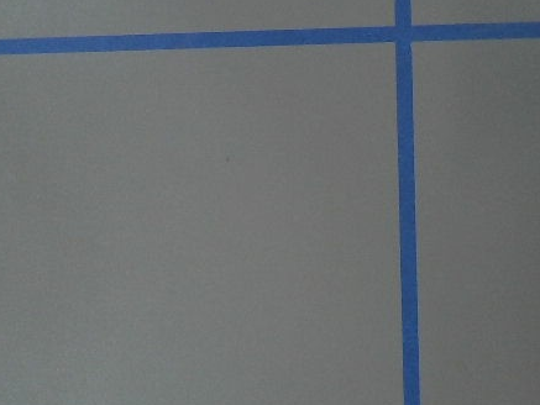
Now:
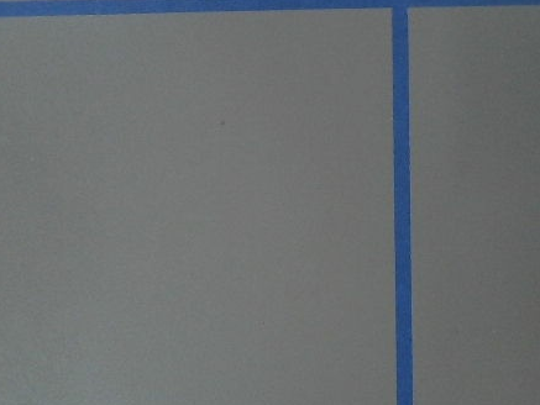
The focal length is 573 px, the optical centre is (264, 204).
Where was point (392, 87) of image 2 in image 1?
[396, 120]
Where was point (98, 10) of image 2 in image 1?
[102, 47]
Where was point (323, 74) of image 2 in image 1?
[327, 108]
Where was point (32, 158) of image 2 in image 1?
[38, 195]
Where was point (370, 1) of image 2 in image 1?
[373, 36]
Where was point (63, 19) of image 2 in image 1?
[67, 56]
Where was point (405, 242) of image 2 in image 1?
[412, 275]
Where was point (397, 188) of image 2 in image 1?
[402, 221]
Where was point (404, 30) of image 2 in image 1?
[407, 64]
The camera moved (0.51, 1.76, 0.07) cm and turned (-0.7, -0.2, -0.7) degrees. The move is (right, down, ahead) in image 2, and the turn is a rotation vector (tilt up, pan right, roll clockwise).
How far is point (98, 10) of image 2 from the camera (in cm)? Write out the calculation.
Match in image 1: (102, 47)
Lens distortion: small
Corrected for the turn = (102, 47) rotated by (0.7, 0.2, 0.7) degrees = (106, 38)
Shift in y = 38 - 10 = 28 px
Pixels from centre = 38 - 204 = -166 px
Depth = (focal length * move down - pixels from centre * move ahead) / shift = (573 * 1.76 - (-166) * 0.07) / 28 = (1008.48 - (-11.62)) / 28 = 1020.1 / 28 = 36.4 cm
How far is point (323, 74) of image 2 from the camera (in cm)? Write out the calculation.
Match in image 1: (327, 108)
Lens distortion: small
Corrected for the turn = (327, 108) rotated by (0.7, 0.2, 0.7) degrees = (330, 102)
Shift in y = 102 - 74 = 28 px
Pixels from centre = 102 - 204 = -102 px
Depth = (focal length * move down - pixels from centre * move ahead) / shift = (573 * 1.76 - (-102) * 0.07) / 28 = (1008.48 - (-7.14)) / 28 = 1015.62 / 28 = 36.3 cm
